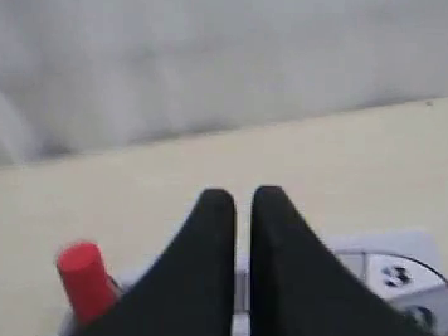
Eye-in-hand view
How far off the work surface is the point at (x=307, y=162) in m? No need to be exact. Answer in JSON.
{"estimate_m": 0.00}
